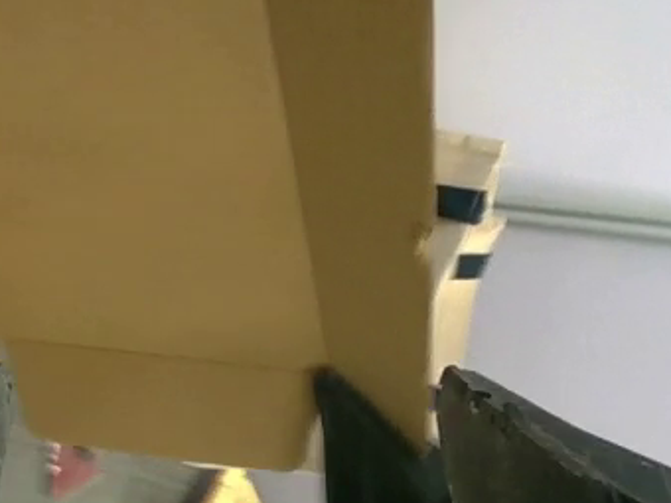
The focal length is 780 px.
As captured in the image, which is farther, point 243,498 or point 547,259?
point 547,259

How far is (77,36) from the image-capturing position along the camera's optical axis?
9.10 inches

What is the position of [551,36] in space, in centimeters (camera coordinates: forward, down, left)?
(71.3, -18.8, -18.7)

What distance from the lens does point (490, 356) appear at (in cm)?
94.1

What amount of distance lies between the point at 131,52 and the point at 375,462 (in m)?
0.211

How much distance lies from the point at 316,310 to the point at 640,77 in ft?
1.733

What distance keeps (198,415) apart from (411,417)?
0.378 ft

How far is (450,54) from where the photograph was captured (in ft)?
2.503

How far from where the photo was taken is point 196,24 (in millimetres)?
219

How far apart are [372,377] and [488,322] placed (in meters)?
0.638

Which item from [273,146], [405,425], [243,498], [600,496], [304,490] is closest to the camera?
[600,496]

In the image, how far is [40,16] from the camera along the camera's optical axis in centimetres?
22.8

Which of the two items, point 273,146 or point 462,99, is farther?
point 462,99

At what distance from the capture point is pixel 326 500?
0.365 metres

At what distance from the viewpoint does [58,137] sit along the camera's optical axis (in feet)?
0.886

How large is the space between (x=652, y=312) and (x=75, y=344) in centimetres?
71.3

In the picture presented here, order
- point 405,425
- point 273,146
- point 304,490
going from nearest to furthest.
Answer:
point 273,146, point 405,425, point 304,490

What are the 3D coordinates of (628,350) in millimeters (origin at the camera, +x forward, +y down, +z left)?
(910, 112, -326)

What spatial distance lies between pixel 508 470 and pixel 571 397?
836mm

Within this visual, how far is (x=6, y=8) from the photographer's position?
228mm

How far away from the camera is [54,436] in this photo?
407 mm

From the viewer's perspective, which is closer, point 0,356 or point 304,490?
point 0,356

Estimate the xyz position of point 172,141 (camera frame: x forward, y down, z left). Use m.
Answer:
(0.260, -0.037, 0.055)
